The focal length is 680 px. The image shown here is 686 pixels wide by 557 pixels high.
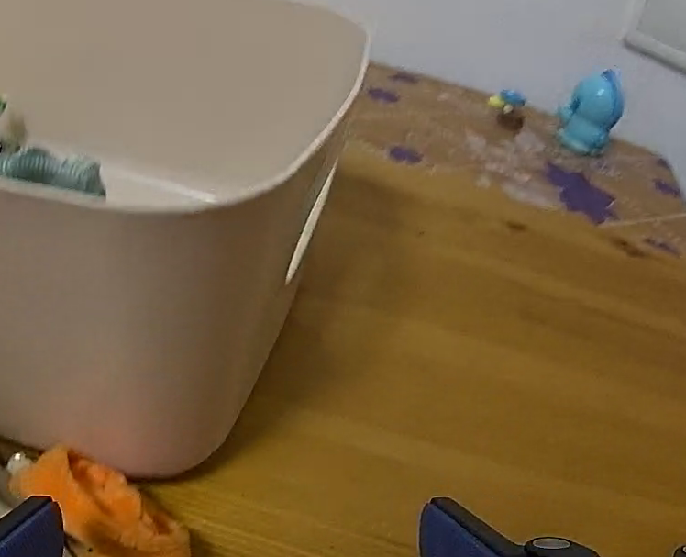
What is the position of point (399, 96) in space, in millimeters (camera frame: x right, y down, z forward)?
(48, -149, 551)

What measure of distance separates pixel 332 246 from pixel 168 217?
8.53 inches

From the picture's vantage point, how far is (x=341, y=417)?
26.5 centimetres

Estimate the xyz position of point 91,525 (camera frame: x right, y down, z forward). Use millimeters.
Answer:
(-67, 66, 168)

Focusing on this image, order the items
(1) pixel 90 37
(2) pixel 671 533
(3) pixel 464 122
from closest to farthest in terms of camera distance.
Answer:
(2) pixel 671 533 → (1) pixel 90 37 → (3) pixel 464 122

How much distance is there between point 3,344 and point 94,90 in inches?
8.17

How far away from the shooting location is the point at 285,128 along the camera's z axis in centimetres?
32.6

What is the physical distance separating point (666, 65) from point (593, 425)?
420 mm

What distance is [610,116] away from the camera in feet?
1.703

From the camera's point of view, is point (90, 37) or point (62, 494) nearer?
point (62, 494)

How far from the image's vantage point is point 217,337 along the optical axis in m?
0.178

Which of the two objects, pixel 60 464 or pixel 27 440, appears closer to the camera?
pixel 60 464

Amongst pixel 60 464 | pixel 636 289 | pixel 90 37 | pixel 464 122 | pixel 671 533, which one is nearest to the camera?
pixel 60 464

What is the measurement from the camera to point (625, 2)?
539mm

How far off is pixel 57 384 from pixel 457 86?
0.501m

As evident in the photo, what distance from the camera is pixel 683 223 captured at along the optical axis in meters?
0.490

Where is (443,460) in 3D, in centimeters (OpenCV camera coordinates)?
(4.0, 6.9, 25.9)

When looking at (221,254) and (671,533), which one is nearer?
(221,254)

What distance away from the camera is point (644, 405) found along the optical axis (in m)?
0.311

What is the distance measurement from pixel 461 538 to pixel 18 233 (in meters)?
0.115

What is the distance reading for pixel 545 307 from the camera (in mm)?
356

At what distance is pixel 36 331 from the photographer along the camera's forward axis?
0.166 meters

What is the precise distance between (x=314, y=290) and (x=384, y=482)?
0.361ft
